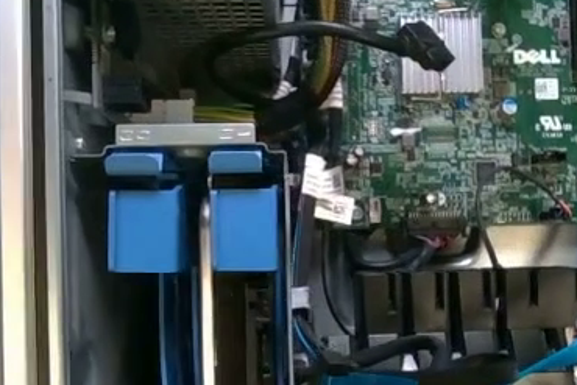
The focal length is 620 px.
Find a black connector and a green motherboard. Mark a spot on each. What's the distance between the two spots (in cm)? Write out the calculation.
Black connector: at (424, 47), depth ≈ 26.5 cm
Green motherboard: at (563, 113), depth ≈ 34.2 cm
Gap in the image plane ≈ 9.2 cm
Depth gap = 34.2 − 26.5 = 7.7 cm
Straight-line distance = √(gap in the image plane² + depth gap²) = √(9.2² + 7.7²) = 12.0 cm
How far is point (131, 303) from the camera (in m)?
0.242
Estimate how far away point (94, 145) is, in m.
0.211
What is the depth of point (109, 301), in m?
0.225
